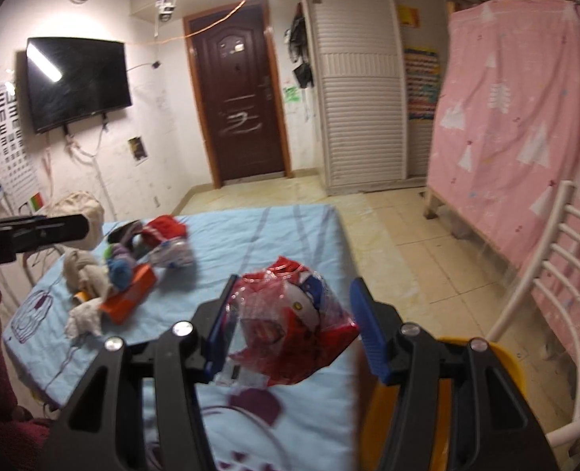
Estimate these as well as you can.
Next, the distance between the red plastic wrapper at <292, 332> and the spot at pixel <319, 88>. Tell me briefly.
Answer: Roughly 194.8 centimeters in a straight line.
The spot at pixel <319, 88> or the spot at pixel <461, 271>, farther from camera? Answer in a sentence.
Answer: The spot at pixel <319, 88> lies farther out.
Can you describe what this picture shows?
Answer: A gripper holds a crinkly red and clear plastic package over a table with a blue patterned cover and a pile of assorted items, in a room with a wall-mounted screen, a dark brown door and a pink curtain.
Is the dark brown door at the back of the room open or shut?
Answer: It is shut.
Measure how much further back the point at <131, 298> is relative to the red plastic wrapper at <292, 332>. Answer in a sentence.
Answer: The gap is 15.9 centimeters.
